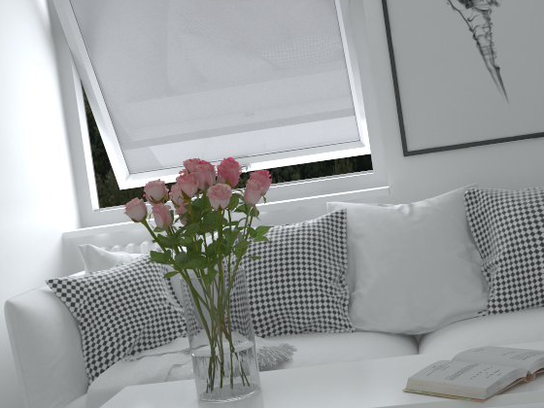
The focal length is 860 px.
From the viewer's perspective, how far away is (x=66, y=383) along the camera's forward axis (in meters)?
2.88

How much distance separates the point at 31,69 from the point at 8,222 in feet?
2.43

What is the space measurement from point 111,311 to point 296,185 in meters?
1.13

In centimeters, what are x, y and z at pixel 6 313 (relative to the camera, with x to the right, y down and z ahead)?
(-85, 35, 279)

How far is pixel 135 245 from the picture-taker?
12.1 ft

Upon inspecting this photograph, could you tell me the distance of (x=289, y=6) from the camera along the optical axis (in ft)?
12.4

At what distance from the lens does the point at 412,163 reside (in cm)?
358

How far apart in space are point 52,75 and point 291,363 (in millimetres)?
1902

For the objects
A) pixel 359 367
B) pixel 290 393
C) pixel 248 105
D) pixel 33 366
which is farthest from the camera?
pixel 248 105

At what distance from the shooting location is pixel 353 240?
3.22m

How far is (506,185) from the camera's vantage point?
3514mm

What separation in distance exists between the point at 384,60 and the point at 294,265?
100cm

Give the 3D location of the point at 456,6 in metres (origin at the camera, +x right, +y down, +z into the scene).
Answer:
(0.76, -0.81, 3.50)

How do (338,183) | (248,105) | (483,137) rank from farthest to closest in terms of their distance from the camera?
(248,105), (338,183), (483,137)

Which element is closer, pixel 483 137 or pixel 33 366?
pixel 33 366

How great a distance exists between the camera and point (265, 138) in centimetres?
416

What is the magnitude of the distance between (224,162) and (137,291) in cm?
102

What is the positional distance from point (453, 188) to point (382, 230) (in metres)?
0.55

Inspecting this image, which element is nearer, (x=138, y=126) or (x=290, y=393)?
(x=290, y=393)

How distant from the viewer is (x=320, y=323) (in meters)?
3.10

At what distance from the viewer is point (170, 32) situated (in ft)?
12.8

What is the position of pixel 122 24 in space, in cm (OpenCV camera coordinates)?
(-67, -81, 390)

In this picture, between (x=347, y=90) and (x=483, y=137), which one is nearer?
(x=483, y=137)
